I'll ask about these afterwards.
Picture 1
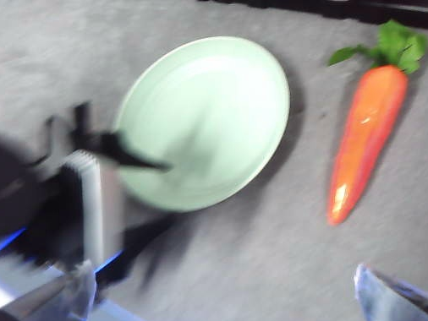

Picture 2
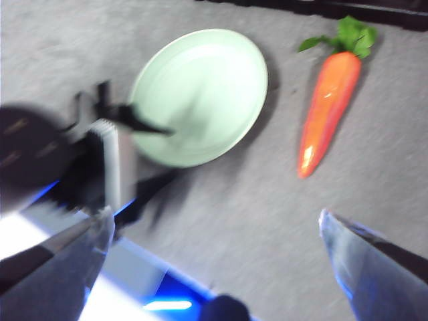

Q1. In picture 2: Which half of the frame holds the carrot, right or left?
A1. Right

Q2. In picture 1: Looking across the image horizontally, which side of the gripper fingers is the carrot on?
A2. Right

